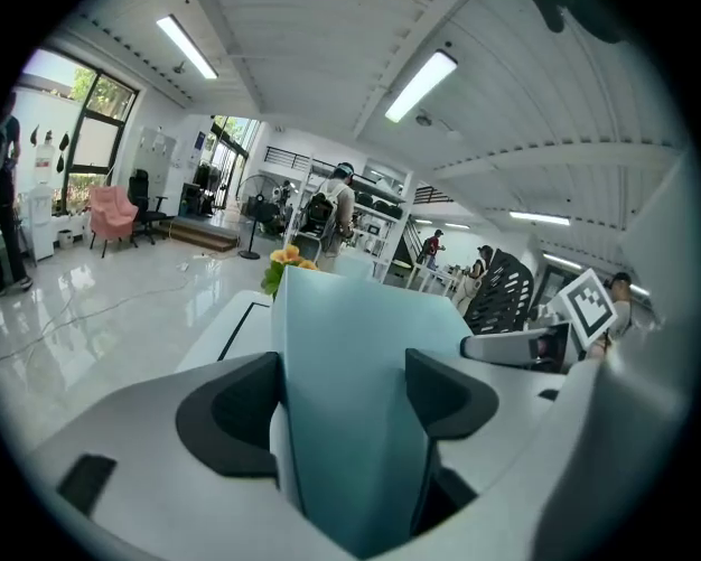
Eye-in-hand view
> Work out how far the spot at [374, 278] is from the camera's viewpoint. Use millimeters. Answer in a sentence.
Looking through the camera, the spot at [374, 278] is about 3631 mm away.
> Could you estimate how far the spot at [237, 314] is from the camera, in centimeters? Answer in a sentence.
Measured from the camera, the spot at [237, 314] is 29.6 cm away.
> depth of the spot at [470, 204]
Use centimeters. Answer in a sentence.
The camera is separated from the spot at [470, 204] by 362.0 cm.
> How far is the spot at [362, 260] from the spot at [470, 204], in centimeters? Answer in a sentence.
As the crow flies, the spot at [362, 260] to the spot at [470, 204] is 361.1 cm.
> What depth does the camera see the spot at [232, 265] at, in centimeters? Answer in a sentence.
From the viewpoint of this photo, the spot at [232, 265] is 221.6 cm away.
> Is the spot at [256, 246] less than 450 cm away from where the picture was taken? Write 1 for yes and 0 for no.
1
